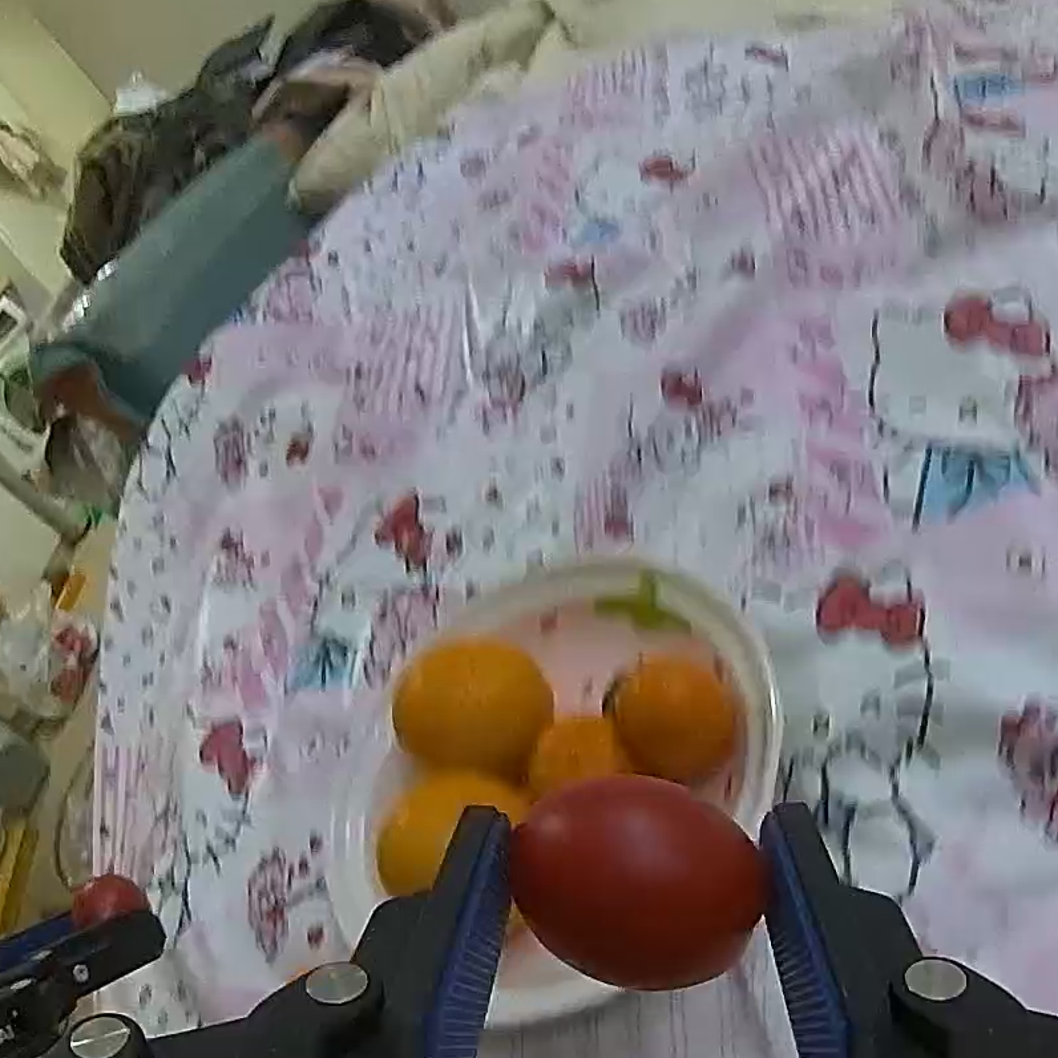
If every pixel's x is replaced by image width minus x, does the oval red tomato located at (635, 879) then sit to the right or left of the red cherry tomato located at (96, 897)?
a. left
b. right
a
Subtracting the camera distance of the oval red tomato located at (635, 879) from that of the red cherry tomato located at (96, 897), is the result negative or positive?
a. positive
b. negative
a
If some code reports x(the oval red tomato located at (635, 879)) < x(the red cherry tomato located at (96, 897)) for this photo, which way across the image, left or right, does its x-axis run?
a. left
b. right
a
